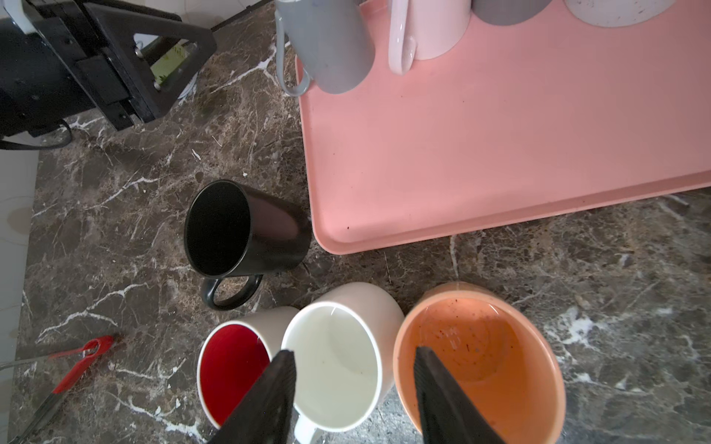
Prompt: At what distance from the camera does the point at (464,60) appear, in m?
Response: About 0.255 metres

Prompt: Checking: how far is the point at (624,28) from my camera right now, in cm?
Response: About 21.2 centimetres

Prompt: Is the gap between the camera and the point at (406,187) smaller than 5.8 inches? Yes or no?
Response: No

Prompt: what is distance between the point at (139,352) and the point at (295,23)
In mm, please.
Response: About 458 millimetres

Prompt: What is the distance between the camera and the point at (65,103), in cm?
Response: About 17.5 centimetres

